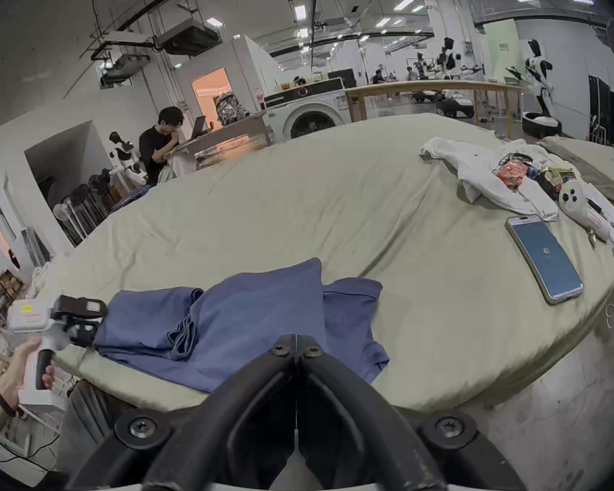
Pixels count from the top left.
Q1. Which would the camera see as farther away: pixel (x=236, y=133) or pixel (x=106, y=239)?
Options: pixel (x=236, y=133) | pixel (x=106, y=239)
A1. pixel (x=236, y=133)

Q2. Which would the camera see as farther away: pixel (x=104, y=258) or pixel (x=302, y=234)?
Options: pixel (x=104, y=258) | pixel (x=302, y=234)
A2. pixel (x=104, y=258)

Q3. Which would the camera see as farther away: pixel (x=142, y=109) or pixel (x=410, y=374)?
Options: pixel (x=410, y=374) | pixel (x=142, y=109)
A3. pixel (x=142, y=109)

